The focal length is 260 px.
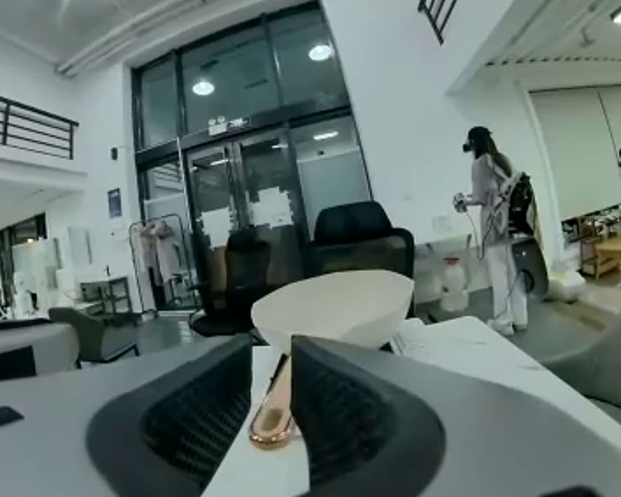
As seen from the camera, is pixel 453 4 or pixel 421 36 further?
pixel 421 36

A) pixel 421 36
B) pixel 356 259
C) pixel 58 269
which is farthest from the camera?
pixel 58 269

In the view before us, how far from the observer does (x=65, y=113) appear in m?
2.973

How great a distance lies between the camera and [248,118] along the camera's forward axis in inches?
127.20

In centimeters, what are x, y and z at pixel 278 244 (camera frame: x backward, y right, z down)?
(-344.6, -42.1, -4.0)

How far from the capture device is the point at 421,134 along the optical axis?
2.837 m

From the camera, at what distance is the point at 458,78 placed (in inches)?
93.85

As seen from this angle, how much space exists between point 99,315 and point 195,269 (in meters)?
1.666

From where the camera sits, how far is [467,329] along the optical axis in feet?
2.122

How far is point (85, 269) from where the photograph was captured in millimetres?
3298

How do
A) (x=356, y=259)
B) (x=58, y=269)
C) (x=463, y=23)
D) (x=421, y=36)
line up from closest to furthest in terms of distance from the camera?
(x=356, y=259)
(x=463, y=23)
(x=421, y=36)
(x=58, y=269)

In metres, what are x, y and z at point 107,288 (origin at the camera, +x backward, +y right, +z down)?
(-3.262, -2.944, 0.696)

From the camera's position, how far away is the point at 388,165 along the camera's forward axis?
9.649 ft

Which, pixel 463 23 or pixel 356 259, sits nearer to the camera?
pixel 356 259

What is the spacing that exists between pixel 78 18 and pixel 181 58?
7.213 ft

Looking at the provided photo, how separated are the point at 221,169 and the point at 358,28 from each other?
2674mm

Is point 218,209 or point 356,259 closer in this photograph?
point 356,259

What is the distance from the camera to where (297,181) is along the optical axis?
3309mm

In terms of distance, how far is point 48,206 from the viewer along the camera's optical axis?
350.5 cm

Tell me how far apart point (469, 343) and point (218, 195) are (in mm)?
3460

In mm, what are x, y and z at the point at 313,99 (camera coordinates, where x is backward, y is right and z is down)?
(-3116, 76, -1929)

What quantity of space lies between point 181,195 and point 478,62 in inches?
160.53

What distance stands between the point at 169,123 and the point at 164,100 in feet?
1.514
